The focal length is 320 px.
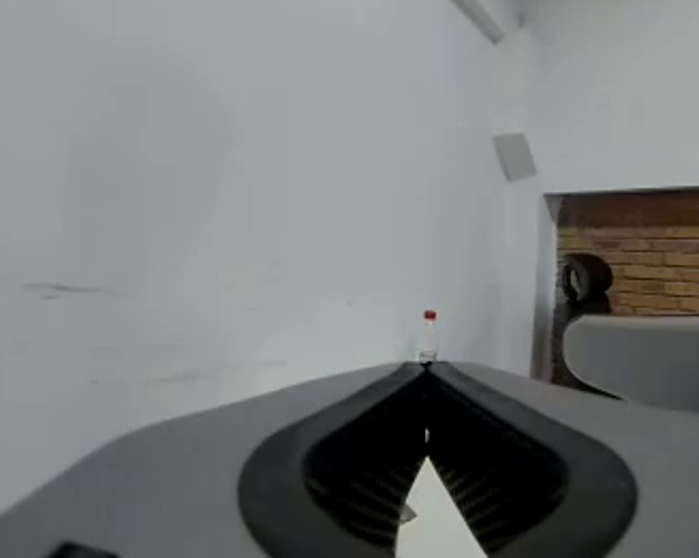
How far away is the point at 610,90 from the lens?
0.87 metres

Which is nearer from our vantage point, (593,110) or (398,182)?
(398,182)

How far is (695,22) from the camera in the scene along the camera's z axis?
0.53m

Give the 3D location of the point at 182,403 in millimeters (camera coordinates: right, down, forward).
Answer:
(-309, 236, 596)

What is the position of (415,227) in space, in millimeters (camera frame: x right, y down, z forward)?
(194, -149, 933)

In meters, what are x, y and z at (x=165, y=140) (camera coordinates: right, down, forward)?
(-0.330, -0.221, 0.509)

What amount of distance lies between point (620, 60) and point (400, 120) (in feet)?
3.42

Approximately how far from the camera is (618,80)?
2.748ft

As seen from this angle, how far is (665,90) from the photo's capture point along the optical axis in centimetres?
70.4

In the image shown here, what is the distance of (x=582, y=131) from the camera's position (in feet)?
3.26

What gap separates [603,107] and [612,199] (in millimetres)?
413

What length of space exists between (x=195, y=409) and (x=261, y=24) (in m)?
0.78

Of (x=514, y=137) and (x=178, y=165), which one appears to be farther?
(x=514, y=137)

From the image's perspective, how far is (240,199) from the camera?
0.61 meters

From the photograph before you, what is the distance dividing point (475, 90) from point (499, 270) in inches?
30.47

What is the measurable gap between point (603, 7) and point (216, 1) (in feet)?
5.17

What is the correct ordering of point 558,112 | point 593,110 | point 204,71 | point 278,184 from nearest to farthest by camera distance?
point 204,71 → point 278,184 → point 593,110 → point 558,112

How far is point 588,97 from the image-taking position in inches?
37.26

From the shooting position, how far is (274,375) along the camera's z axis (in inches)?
27.97

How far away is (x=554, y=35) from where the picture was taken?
1008mm

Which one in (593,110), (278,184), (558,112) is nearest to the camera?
(278,184)

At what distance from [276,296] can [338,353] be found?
224 mm

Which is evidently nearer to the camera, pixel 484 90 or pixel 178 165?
pixel 178 165
